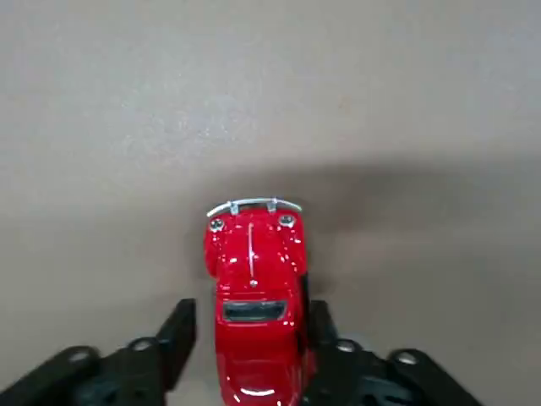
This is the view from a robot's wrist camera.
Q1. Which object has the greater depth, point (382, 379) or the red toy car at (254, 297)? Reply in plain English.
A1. Of point (382, 379) and the red toy car at (254, 297), the one with the larger depth is the red toy car at (254, 297).

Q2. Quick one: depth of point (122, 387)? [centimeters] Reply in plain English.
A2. Point (122, 387) is at a depth of 7.8 cm.

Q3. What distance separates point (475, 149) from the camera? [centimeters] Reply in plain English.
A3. Point (475, 149) is at a depth of 14.0 cm.

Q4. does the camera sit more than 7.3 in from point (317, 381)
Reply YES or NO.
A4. NO

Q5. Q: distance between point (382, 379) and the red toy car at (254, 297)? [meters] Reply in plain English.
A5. Point (382, 379) and the red toy car at (254, 297) are 0.054 m apart.

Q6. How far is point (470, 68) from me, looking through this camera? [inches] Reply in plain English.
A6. Relative to the camera, point (470, 68) sits at a depth of 5.3 in.

